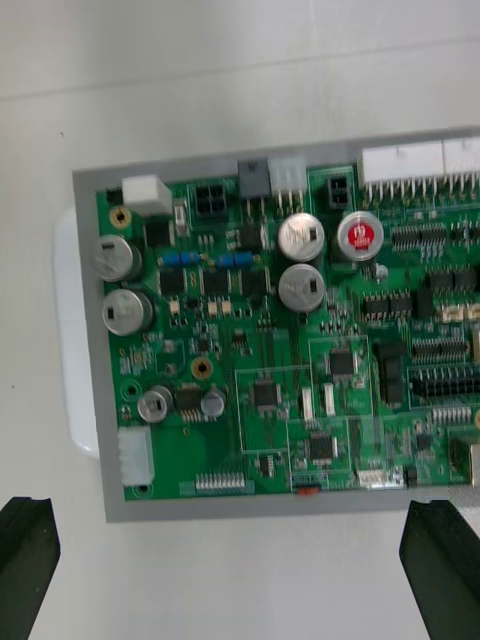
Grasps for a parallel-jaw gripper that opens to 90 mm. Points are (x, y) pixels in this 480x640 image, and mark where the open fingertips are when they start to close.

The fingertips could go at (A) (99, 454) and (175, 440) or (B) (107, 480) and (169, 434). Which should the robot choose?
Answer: A

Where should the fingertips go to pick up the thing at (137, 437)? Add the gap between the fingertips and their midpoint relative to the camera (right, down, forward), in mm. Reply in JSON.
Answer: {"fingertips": [[82, 461], [194, 447]], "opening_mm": 53, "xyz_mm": [-43, 60, 175]}

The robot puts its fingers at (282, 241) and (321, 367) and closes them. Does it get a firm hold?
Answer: No

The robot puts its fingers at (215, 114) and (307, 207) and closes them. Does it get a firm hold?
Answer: No

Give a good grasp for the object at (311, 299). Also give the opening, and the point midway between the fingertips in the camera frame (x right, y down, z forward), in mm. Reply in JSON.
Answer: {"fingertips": [[246, 224], [331, 322]], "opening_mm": 54, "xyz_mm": [23, -20, 163]}

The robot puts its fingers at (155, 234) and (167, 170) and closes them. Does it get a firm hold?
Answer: Yes

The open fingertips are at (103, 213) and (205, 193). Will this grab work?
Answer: Yes

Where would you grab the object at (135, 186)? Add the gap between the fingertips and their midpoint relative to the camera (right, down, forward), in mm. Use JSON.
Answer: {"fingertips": [[126, 224], [180, 178]], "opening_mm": 29, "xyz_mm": [-34, -50, 163]}

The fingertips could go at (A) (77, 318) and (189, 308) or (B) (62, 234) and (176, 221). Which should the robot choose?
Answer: A

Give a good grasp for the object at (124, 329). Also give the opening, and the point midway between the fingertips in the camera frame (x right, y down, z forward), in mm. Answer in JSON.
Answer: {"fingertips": [[85, 293], [171, 278]], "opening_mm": 39, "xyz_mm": [-46, -15, 168]}

